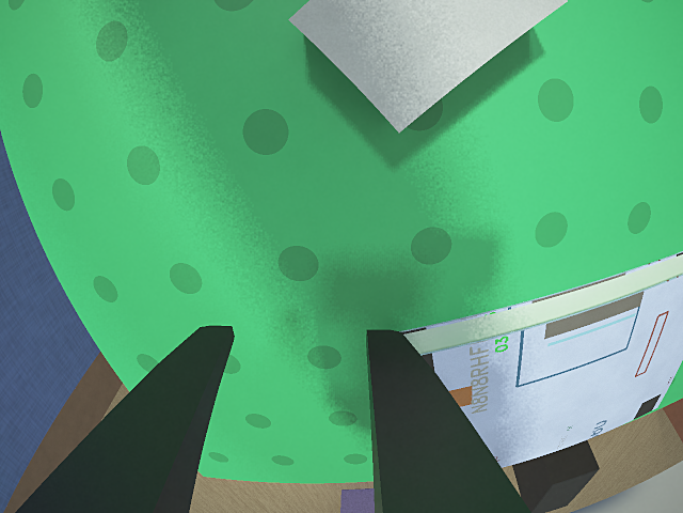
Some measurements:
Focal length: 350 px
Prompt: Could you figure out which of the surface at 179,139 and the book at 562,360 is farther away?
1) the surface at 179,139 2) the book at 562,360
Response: 2) the book at 562,360

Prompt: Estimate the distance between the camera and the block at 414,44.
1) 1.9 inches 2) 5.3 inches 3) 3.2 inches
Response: 3) 3.2 inches

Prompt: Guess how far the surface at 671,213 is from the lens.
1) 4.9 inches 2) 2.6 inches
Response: 1) 4.9 inches

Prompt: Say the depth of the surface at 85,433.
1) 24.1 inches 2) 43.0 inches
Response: 2) 43.0 inches

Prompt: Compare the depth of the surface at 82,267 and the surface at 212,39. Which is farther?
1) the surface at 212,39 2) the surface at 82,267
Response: 2) the surface at 82,267

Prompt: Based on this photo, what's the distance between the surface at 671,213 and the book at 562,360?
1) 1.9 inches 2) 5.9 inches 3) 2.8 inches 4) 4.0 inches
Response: 4) 4.0 inches

